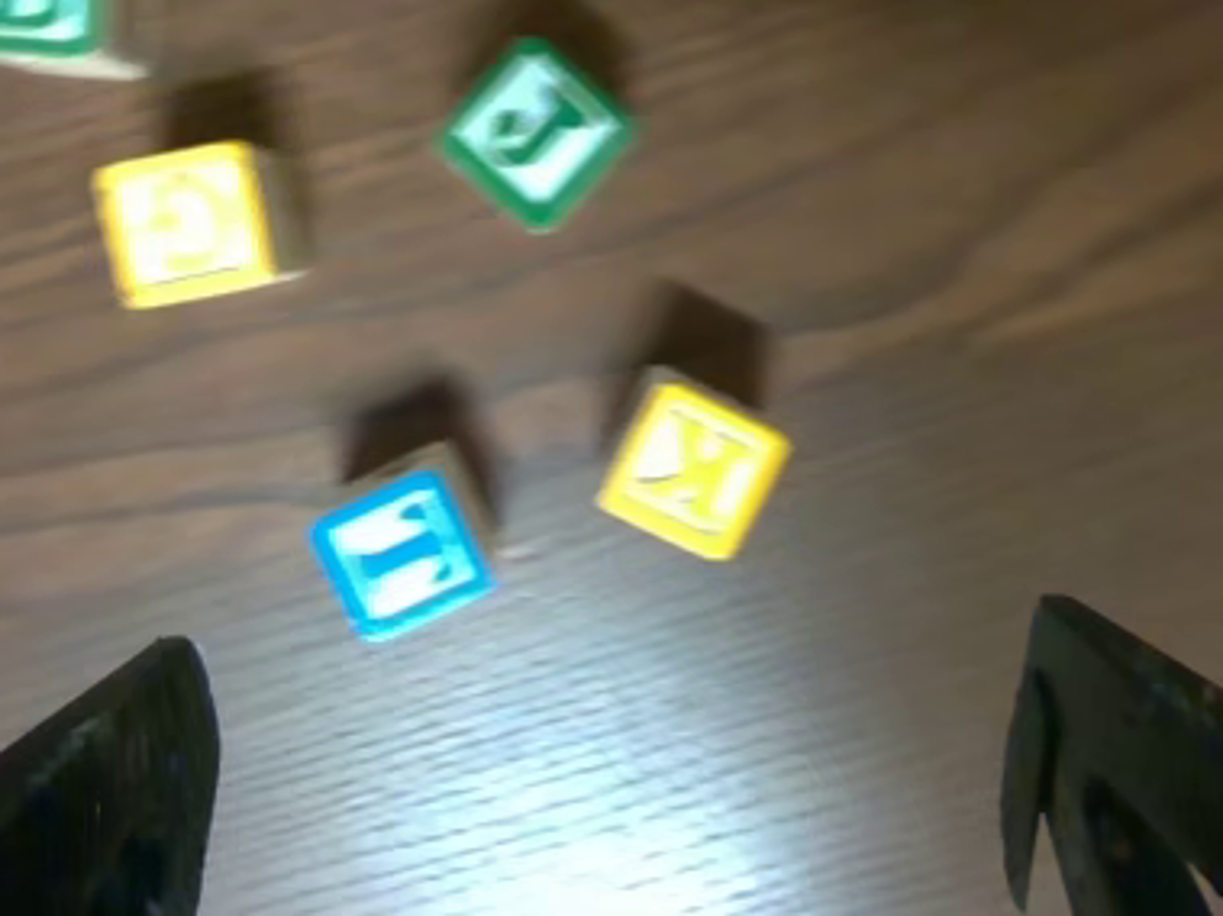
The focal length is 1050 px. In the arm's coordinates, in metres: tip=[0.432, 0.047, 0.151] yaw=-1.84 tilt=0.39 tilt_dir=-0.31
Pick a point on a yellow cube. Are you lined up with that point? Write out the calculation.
Yellow cube: pixel (705, 453)
Where the gripper would land: (581, 449)
Offset right in the image ≈ 0.026 m
Offset up in the image ≈ 0.004 m
Image right, in the arm's axes = (cos(yaw), sin(yaw)) = (cos(-1.84), sin(-1.84)) = (-0.266, -0.964)
Image up, in the arm's axes = (-sin(yaw), cos(yaw)) = (0.964, -0.266)
Move = offset right × image right + offset up × image up = 0.026 × (-0.266, -0.964) + 0.004 × (0.964, -0.266) = (-0.003, -0.026) m
Goal = tip + move = (0.432, 0.047) + (-0.003, -0.026) = (0.429, 0.021) m
Distance to move = √((-0.003)² + (-0.026)²) = 0.026 m
Lined up (within 0.02 m)? 0.026 ≥ 0.02, so no
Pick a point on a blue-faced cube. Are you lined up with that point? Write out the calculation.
Blue-faced cube: pixel (395, 543)
Where the gripper would land: (581, 449)
Offset right in the image ≈ -0.039 m
Offset up in the image ≈ -0.016 m
Image right, in the arm's axes = (cos(yaw), sin(yaw)) = (cos(-1.84), sin(-1.84)) = (-0.266, -0.964)
Image up, in the arm's axes = (-sin(yaw), cos(yaw)) = (0.964, -0.266)
Move = offset right × image right + offset up × image up = -0.039 × (-0.266, -0.964) + (-0.016) × (0.964, -0.266) = (-0.005, 0.042) m
Goal = tip + move = (0.432, 0.047) + (-0.005, 0.042) = (0.427, 0.089) m
Distance to move = √((-0.005)² + 0.042²) = 0.042 m
Lined up (within 0.02 m)? 0.042 ≥ 0.02, so no
